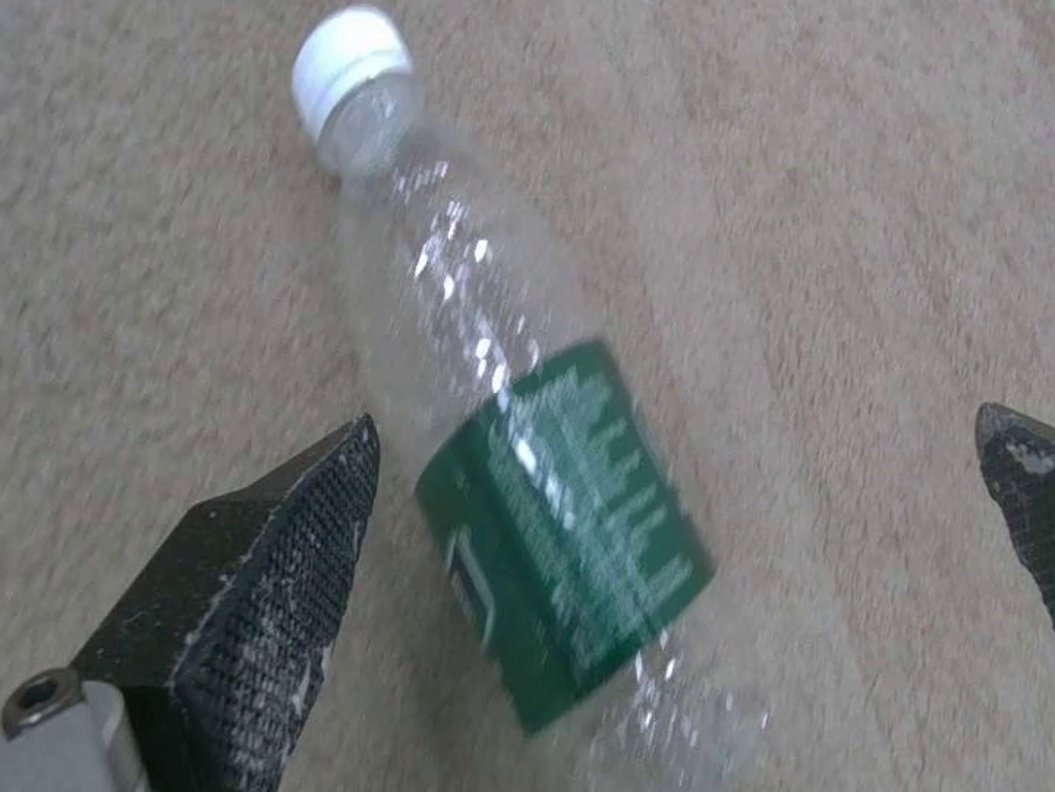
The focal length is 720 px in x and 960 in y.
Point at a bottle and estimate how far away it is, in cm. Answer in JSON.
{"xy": [575, 553], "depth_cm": 15.4}
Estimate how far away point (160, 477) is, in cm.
16.6
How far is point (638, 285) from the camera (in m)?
0.252
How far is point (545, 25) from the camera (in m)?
0.259
